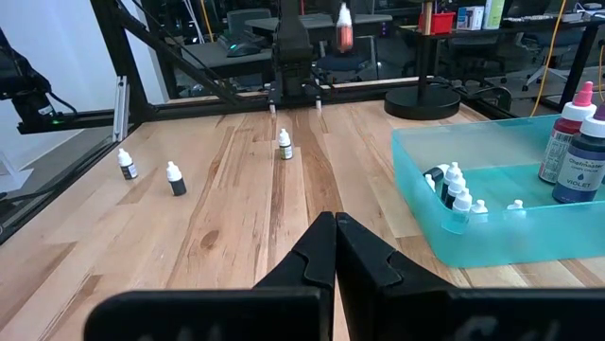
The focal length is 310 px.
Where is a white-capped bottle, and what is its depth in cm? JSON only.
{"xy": [125, 160], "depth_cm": 46.6}
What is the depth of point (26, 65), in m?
0.662
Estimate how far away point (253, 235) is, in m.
0.339
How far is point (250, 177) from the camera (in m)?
0.456
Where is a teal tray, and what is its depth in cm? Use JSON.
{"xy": [551, 231], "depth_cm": 25.7}
